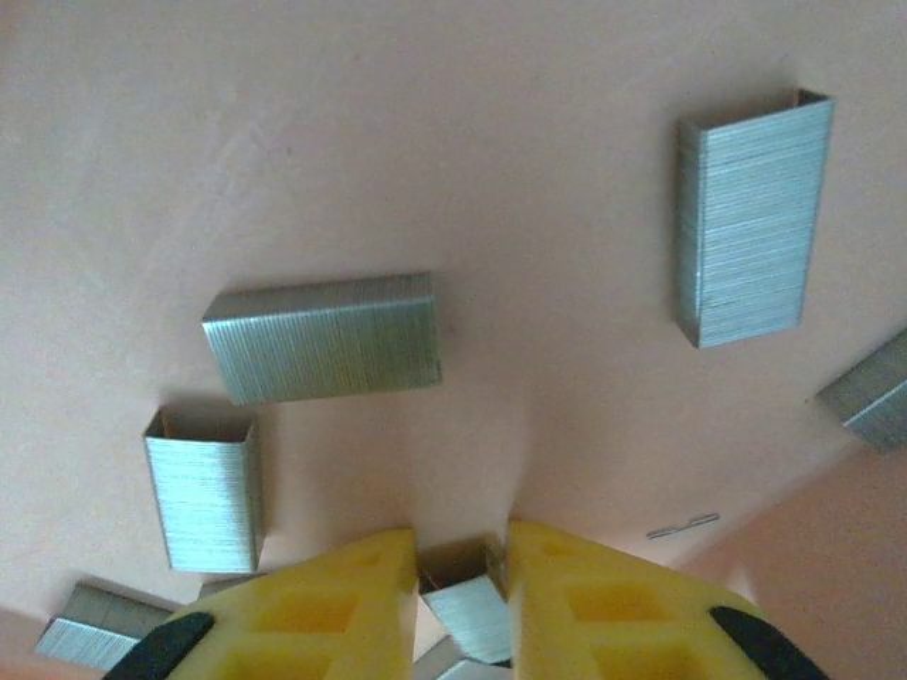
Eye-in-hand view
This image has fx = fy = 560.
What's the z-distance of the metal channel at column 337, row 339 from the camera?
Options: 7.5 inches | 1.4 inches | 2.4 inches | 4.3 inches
2.4 inches

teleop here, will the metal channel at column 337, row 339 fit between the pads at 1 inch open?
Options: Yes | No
Yes

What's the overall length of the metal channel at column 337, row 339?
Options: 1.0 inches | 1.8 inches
1.0 inches

